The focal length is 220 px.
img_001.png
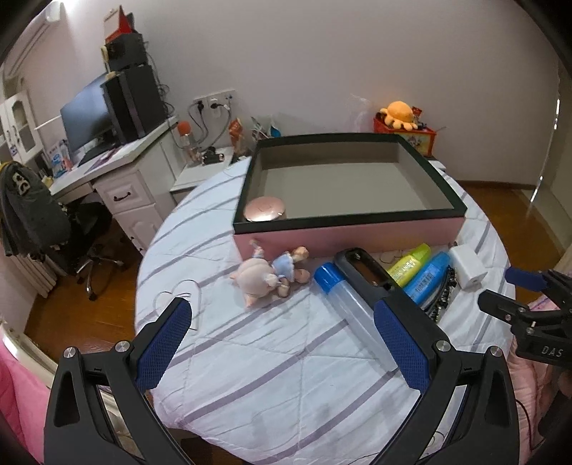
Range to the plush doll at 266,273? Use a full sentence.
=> The plush doll at 266,273 has a depth from the camera of 20.6 cm.
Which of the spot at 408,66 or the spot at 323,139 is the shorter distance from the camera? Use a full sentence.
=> Comparing how far the spot at 408,66 and the spot at 323,139 are from the camera, the nearer is the spot at 323,139.
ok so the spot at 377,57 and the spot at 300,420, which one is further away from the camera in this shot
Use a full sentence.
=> When the spot at 377,57 and the spot at 300,420 are compared by camera distance, the farther is the spot at 377,57.
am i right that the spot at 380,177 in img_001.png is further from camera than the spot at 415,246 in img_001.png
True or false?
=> true
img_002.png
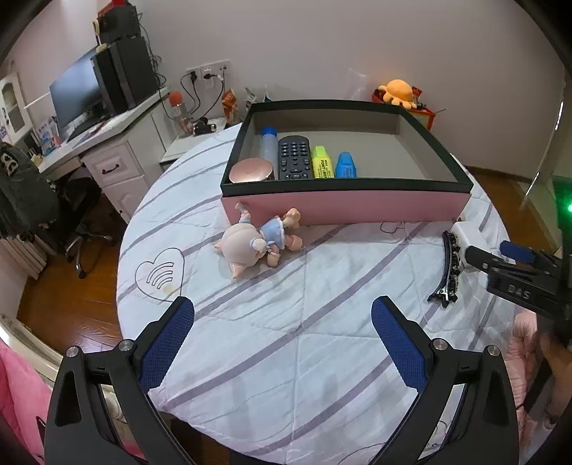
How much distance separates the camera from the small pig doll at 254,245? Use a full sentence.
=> From the lens, the small pig doll at 254,245 is about 18.0 cm away.
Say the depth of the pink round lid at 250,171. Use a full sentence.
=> From where the picture was taken, the pink round lid at 250,171 is about 20.7 cm away.
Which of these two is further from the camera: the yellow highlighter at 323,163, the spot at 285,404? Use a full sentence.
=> Between the yellow highlighter at 323,163 and the spot at 285,404, the one lying at greater depth is the yellow highlighter at 323,163.
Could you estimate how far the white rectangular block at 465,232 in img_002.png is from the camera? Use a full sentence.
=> The estimated depth of the white rectangular block at 465,232 in img_002.png from the camera is 17.9 cm.
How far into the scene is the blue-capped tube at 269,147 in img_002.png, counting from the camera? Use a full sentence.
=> The blue-capped tube at 269,147 in img_002.png is at a depth of 28.5 cm.
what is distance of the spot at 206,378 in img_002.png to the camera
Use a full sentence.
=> The spot at 206,378 in img_002.png sits 13.8 cm from the camera.
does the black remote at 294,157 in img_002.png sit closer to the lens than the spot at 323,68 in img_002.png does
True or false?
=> true
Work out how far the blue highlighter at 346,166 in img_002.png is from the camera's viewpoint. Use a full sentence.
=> In camera coordinates, the blue highlighter at 346,166 in img_002.png has a depth of 25.6 cm.
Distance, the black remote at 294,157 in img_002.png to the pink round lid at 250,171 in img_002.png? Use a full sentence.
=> Taking depth into account, the black remote at 294,157 in img_002.png and the pink round lid at 250,171 in img_002.png are 8.7 cm apart.
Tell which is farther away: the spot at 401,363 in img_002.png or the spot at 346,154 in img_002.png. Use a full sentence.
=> Between the spot at 401,363 in img_002.png and the spot at 346,154 in img_002.png, the one lying at greater depth is the spot at 346,154 in img_002.png.
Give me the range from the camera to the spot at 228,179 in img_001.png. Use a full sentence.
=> Looking through the camera, the spot at 228,179 in img_001.png is about 39.9 cm away.
